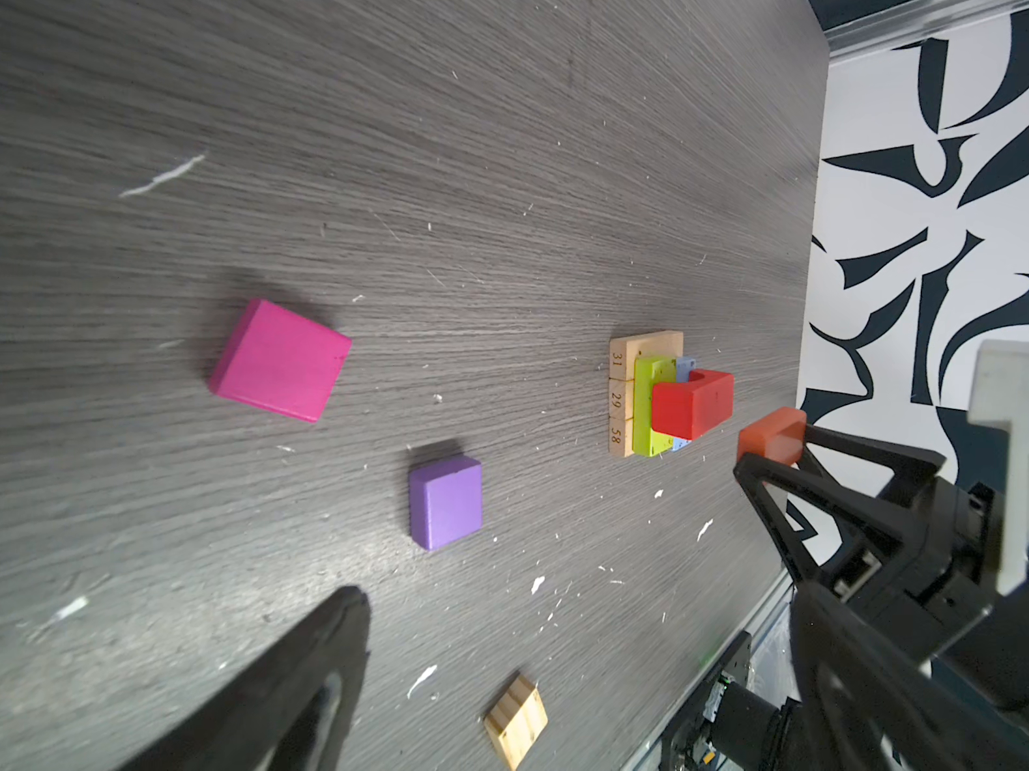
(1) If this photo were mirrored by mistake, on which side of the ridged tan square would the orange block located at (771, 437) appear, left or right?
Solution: Left
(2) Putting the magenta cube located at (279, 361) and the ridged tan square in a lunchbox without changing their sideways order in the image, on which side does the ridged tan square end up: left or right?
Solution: Right
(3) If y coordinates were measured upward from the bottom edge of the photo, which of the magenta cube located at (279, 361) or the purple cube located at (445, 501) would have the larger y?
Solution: The magenta cube
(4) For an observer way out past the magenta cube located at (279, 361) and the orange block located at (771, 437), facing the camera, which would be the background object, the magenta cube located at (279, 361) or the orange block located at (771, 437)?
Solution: The magenta cube
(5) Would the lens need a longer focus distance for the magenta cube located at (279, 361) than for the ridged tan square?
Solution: No
